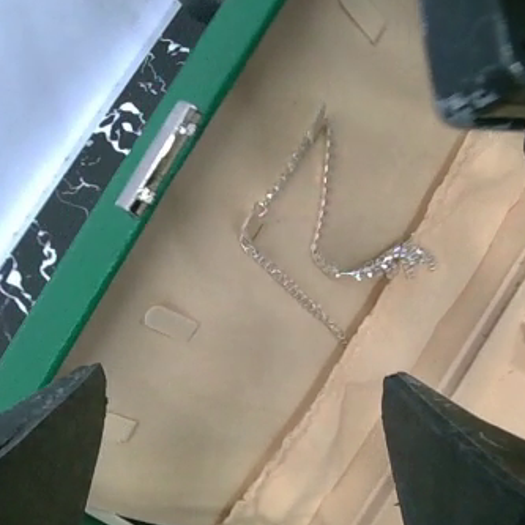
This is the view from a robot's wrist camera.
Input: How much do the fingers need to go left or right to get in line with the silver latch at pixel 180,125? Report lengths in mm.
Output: left: 16mm
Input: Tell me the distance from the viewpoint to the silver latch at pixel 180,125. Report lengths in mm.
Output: 160mm
